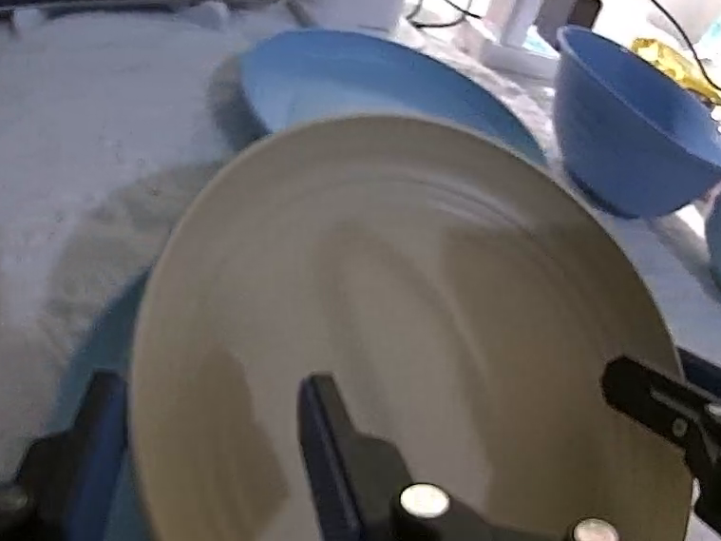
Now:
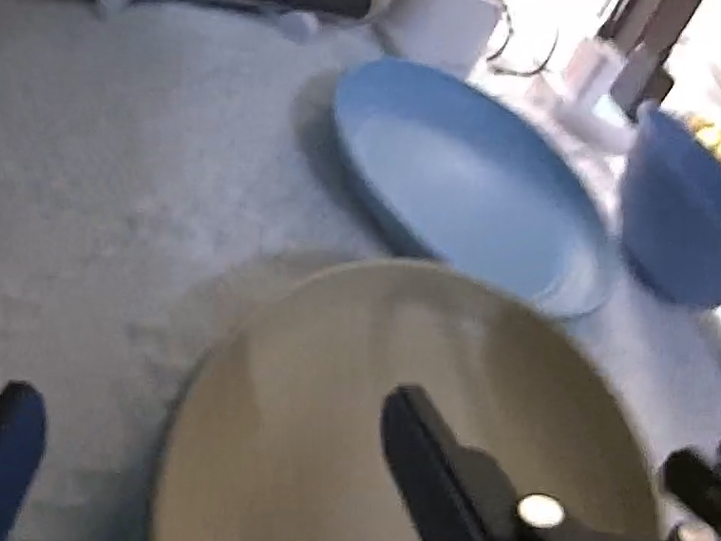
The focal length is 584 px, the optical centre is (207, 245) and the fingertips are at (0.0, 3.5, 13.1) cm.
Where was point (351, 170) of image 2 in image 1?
[260, 135]
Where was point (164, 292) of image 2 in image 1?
[94, 271]
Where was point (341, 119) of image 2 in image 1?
[250, 91]
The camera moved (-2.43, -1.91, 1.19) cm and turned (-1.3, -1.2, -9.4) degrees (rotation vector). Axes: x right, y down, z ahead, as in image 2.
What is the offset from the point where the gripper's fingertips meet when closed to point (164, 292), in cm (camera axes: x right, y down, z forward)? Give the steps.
In image 1: (94, 271)
Lens distortion: small
With the camera's turn undone = (94, 271) rotated by (1.3, 1.2, 9.4) degrees = (105, 240)
Shift in x = 105 - 164 = -59 px
Pixels from centre = 105 - 207 = -102 px
Depth = (focal length * move right - pixels from centre * move ahead) / shift = (584 * (-2.43) - (-102) * 1.19) / (-59) = (-1419.12 - (-121.38)) / (-59) = -1297.74 / (-59) = 22.0 cm
Right of the camera = (x - centre x) * depth / focal length = (164 - 207) * 22.0 / 584 = -1.6 cm
Down from the camera = (y - centre y) * depth / focal length = (292 - 245) * 22.0 / 584 = 1.8 cm
Offset = (right, down, depth) - fingertips = (-1.6, 1.8, 22.0) - (0.0, 3.5, 13.1) = (-1.6, -1.7, 8.9) cm
Is that point where the fingertips would close? no
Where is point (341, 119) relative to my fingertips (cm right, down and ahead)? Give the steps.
In image 1: (250, 91)
Lens distortion: small
With the camera's turn undone = (250, 91) rotated by (1.3, 1.2, 9.4) degrees = (288, 87)
Shift in x = 288 - 341 = -53 px
Pixels from centre = 288 - 207 = 81 px
Depth = (focal length * move right - pixels from centre * move ahead) / shift = (584 * (-2.43) - 81 * 1.19) / (-53) = (-1419.12 - 96.39) / (-53) = -1515.51 / (-53) = 28.6 cm
Right of the camera: about 6.8 cm
Down from the camera: about -6.4 cm
Offset = (right, down, depth) - fingertips = (6.8, -6.4, 28.6) - (0.0, 3.5, 13.1) = (6.8, -9.9, 15.5) cm
Is that point where the fingertips would close? no
